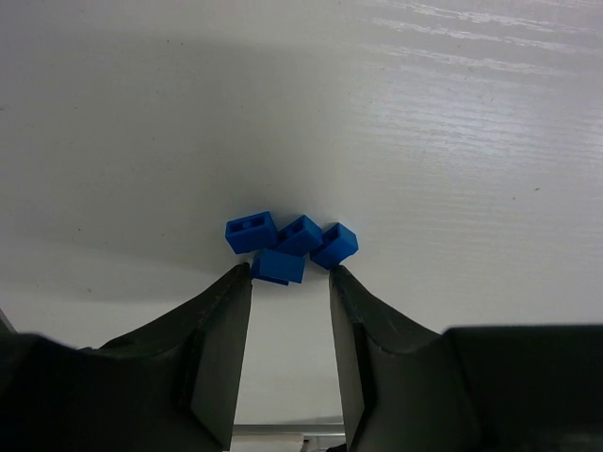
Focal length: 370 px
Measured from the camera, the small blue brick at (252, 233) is 13 centimetres away.
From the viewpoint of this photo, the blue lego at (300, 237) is 13 centimetres away.
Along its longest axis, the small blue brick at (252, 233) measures 2 centimetres.
